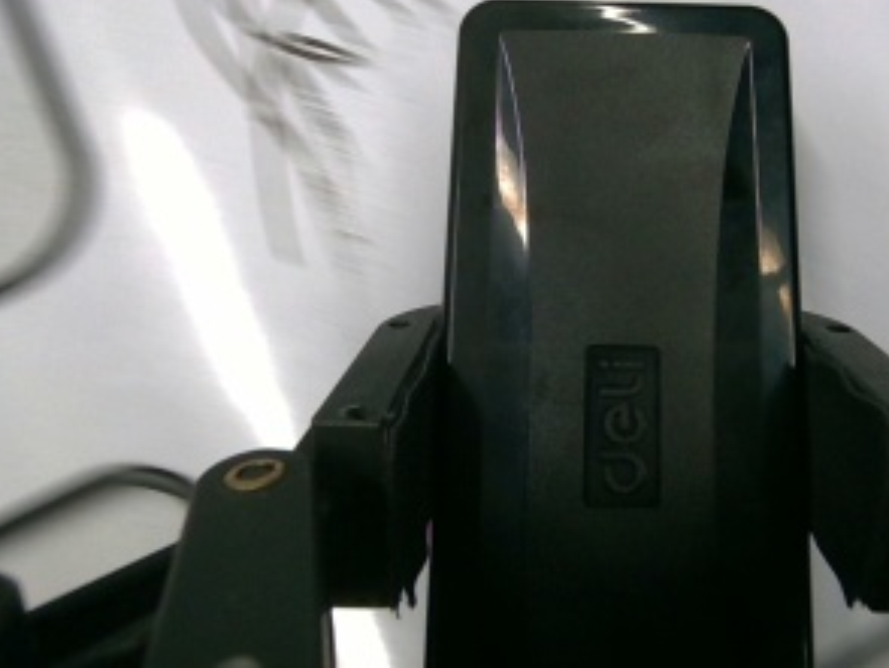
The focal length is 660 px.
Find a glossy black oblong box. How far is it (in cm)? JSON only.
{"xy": [621, 518], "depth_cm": 7.2}
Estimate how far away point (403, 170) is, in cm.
12.2
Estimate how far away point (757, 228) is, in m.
0.078
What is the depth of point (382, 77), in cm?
12.5
